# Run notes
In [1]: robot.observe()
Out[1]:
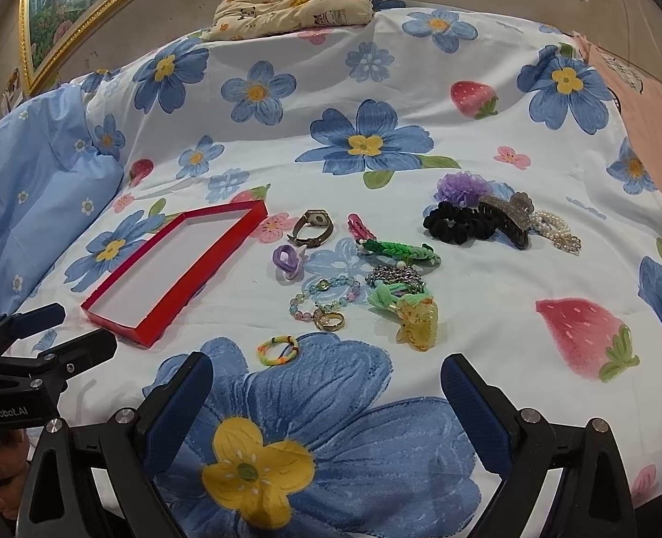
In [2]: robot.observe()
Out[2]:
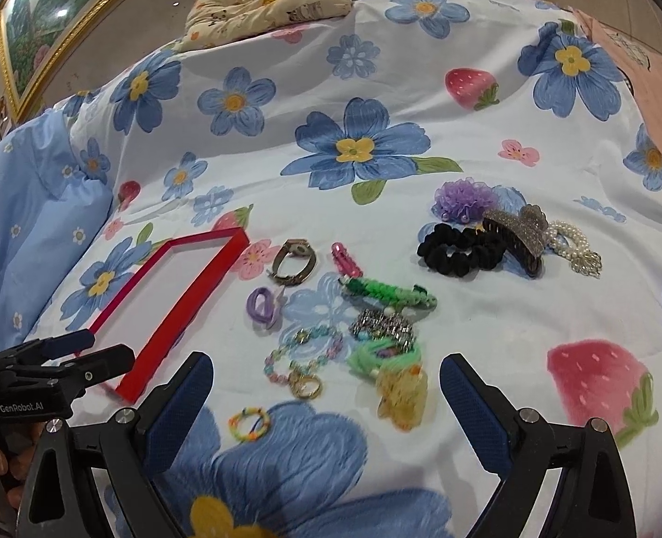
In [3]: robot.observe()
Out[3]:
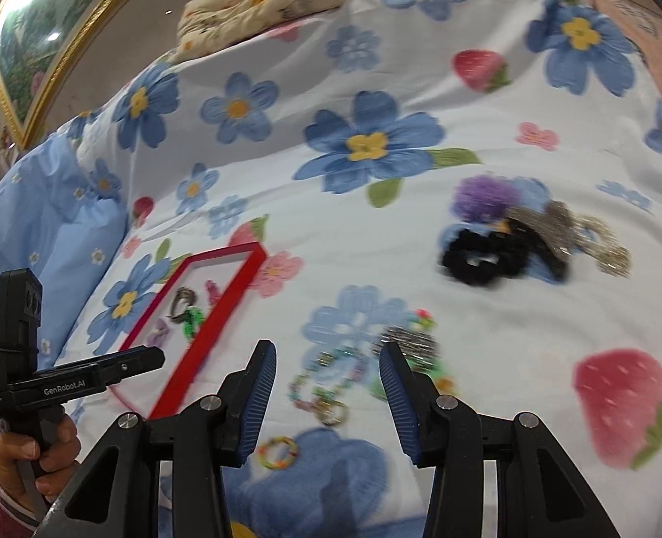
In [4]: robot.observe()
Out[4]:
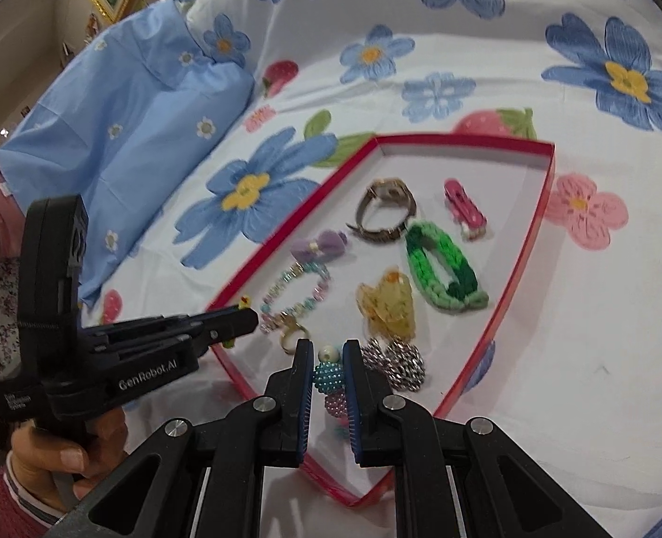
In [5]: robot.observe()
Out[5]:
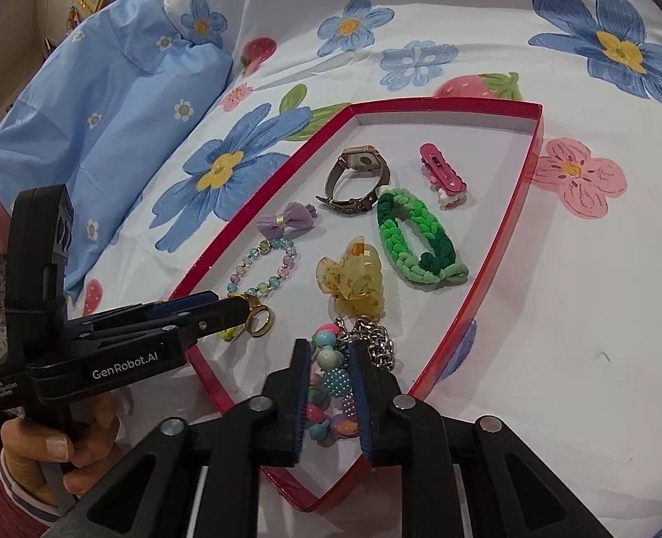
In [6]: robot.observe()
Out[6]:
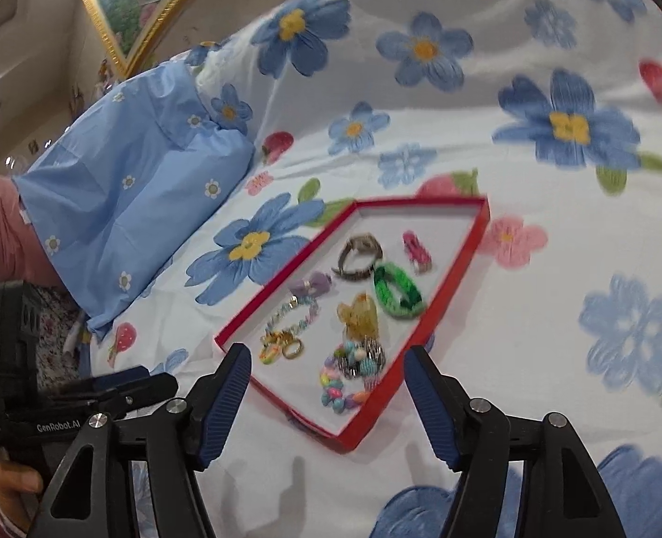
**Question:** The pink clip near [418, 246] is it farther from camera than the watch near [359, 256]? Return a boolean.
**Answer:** false

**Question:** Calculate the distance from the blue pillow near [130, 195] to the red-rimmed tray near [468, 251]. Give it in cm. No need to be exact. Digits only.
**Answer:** 84

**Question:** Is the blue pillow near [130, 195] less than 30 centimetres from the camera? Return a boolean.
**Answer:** false

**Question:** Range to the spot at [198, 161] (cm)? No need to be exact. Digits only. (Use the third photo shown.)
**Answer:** 62

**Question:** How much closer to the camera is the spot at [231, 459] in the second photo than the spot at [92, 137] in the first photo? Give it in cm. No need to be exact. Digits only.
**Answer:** 52

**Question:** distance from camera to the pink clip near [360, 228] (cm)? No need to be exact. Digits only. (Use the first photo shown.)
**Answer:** 36

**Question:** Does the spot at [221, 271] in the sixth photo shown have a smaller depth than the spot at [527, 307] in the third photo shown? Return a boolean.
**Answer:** false

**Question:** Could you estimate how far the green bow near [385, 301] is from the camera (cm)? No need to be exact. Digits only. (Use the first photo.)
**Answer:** 24

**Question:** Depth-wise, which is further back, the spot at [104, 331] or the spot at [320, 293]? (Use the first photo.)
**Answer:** spot at [320, 293]

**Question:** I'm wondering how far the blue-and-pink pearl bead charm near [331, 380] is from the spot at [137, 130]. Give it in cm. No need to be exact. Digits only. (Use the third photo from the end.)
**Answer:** 75

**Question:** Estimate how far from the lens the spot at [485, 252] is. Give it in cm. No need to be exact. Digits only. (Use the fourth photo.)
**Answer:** 18

